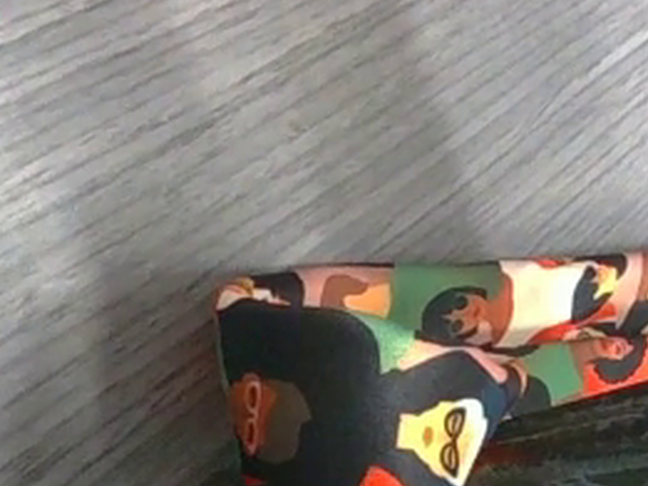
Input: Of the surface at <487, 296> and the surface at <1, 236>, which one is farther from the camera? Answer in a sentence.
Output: Of the two, the surface at <1, 236> and the surface at <487, 296>, the farther is the surface at <487, 296>.
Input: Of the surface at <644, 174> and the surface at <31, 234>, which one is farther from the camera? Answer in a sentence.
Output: Of the two, the surface at <31, 234> and the surface at <644, 174>, the farther is the surface at <644, 174>.
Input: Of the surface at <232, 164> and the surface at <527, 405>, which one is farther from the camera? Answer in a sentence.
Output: Of the two, the surface at <527, 405> and the surface at <232, 164>, the farther is the surface at <527, 405>.
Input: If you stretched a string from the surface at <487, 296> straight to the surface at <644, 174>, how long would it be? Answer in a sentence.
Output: The actual distance between the surface at <487, 296> and the surface at <644, 174> is close to 7.0 cm.
